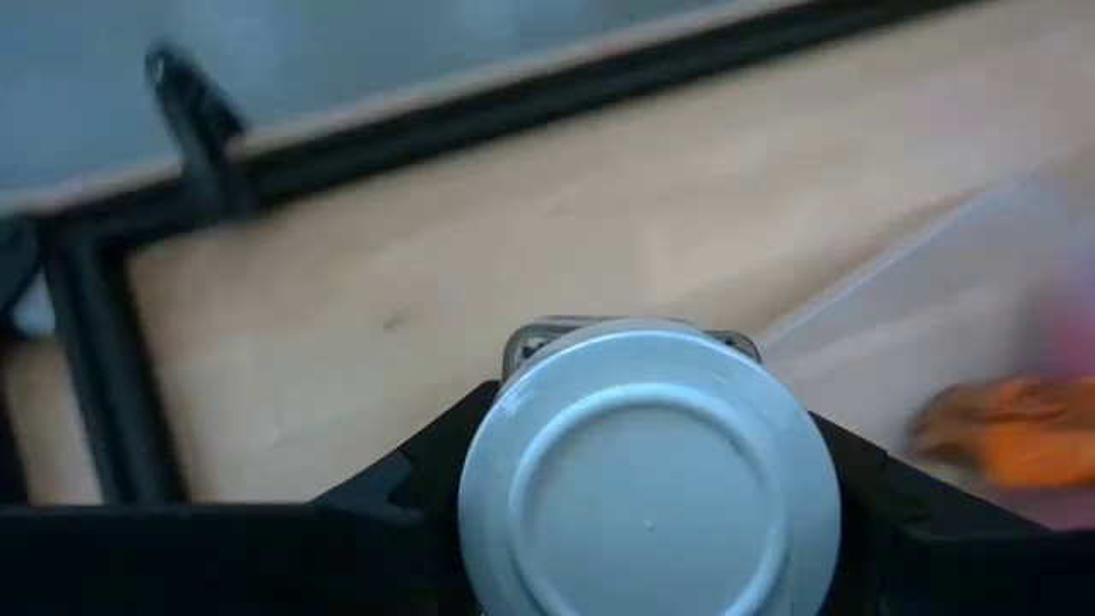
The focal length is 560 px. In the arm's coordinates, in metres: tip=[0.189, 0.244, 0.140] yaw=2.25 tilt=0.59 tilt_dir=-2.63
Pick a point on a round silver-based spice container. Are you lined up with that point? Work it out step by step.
Round silver-based spice container: pixel (647, 471)
Where the gripper would land: (603, 410)
Error right in the image ~ -0.003 m
Error up in the image ~ -0.010 m
Image right, in the arm's axes = (cos(yaw), sin(yaw)) = (cos(2.25), sin(2.25)) = (-0.628, 0.778)
Image up, in the arm's axes = (-sin(yaw), cos(yaw)) = (-0.778, -0.628)
Move = error right * image right + error up * image up = -0.003 * (-0.628, 0.778) + (-0.010) * (-0.778, -0.628) = (0.010, 0.004) m
New position = tip + move = (0.189, 0.244) + (0.010, 0.004) = (0.199, 0.248) m
Distance to move = sqrt(0.010**2 + 0.004**2) = 0.011 m
Lined up (within 0.02 m)? 0.011 < 0.02, so yes
